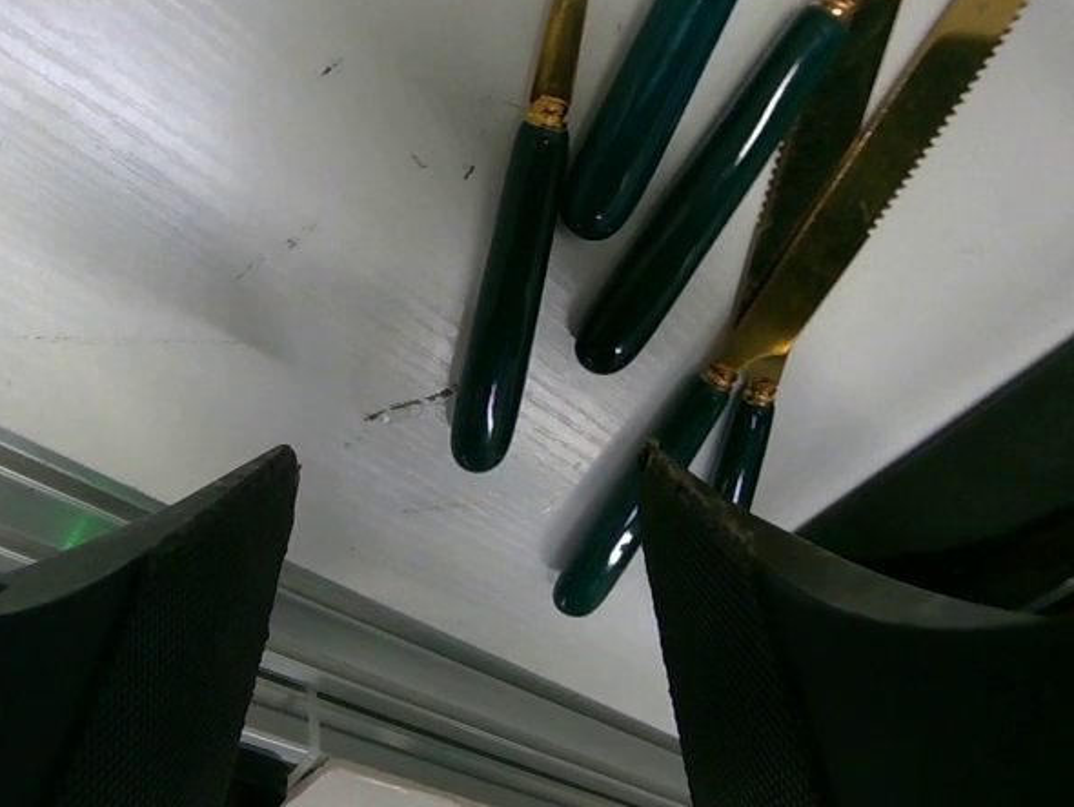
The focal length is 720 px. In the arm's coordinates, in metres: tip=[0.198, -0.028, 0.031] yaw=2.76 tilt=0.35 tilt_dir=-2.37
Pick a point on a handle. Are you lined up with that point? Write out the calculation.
Handle: at (650, 91)
Going straight down, the gripper lands at: (454, 409)
Error right in the picture: about 0.037 m
Error up in the picture: about 0.069 m
Picture right, in the arm's axes = (cos(yaw), sin(yaw)) = (cos(2.76), sin(2.76)) = (-0.928, 0.372)
Picture up, in the arm's axes = (-sin(yaw), cos(yaw)) = (-0.372, -0.928)
Move = error right * picture right + error up * picture up = 0.037 * (-0.928, 0.372) + 0.069 * (-0.372, -0.928) = (-0.060, -0.050) m
Goal = tip + move = (0.198, -0.028) + (-0.060, -0.050) = (0.138, -0.078) m
Length of the move = sqrt((-0.060)^2 + (-0.050)^2) = 0.078 m
Lined up (within 0.02 m)? 0.078 >= 0.02, so no
